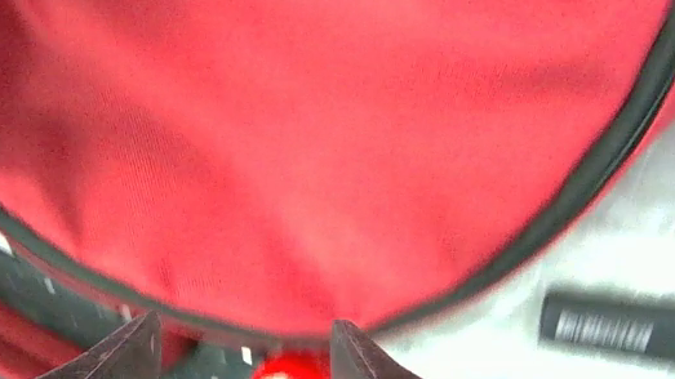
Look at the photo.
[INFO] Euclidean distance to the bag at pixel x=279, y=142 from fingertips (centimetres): 8.0
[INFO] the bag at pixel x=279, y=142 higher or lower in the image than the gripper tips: higher
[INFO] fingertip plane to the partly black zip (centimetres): 3.7
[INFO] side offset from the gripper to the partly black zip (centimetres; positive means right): 9.9
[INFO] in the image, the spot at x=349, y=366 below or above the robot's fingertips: below
